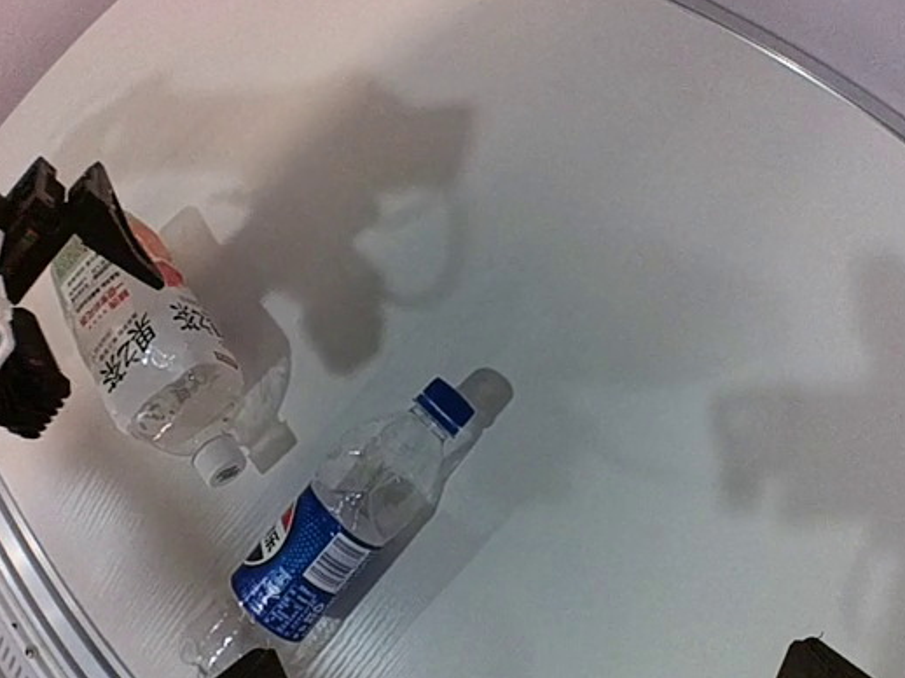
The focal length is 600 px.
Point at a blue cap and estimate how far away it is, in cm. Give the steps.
Position in the image: (441, 401)
Edges: (427, 387), (465, 425)
Size in pixels = √((465 − 427)² + (425 − 387)²) = 54 px
Actual size ≈ 3.0 cm
Depth = focal length × actual size / size in pixels = 600 × 3.0 / 54 = 33.3 cm
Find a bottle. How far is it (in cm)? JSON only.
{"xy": [158, 357], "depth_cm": 30.9}
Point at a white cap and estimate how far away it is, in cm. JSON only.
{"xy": [219, 462], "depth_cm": 34.4}
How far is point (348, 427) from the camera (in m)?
0.369
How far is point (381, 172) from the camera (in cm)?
41.5
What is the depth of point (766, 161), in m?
0.400
